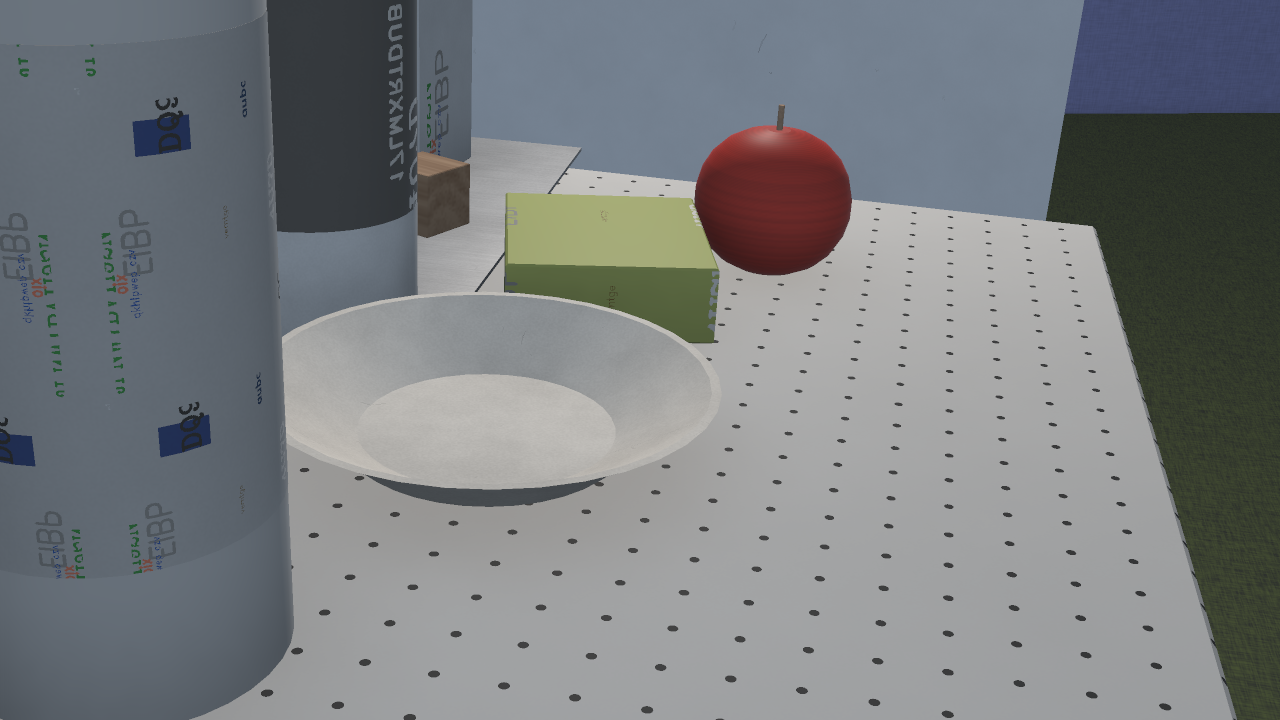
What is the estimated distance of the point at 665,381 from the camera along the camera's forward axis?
0.47m

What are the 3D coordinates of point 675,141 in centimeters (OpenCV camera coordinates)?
(2.5, -15.7, 105.6)

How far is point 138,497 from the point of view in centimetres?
30.0

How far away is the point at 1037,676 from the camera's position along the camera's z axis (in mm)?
359

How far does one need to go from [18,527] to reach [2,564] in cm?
1.1

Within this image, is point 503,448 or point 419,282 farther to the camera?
point 419,282

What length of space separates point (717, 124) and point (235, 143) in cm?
77.7

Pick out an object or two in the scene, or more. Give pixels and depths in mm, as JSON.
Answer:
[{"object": "box", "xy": [615, 257], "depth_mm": 533}]

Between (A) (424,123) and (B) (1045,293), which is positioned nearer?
(B) (1045,293)

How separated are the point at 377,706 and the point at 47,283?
121mm

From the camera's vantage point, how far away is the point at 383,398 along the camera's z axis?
1.537 ft

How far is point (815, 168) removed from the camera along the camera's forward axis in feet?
1.90

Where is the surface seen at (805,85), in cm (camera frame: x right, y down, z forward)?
(11.5, -19.1, 102.3)

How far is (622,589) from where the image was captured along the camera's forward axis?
38.5cm

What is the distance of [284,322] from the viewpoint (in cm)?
51.4

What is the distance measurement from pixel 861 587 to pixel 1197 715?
88mm

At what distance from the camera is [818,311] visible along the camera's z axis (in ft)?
1.89

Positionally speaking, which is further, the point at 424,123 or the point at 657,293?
the point at 424,123
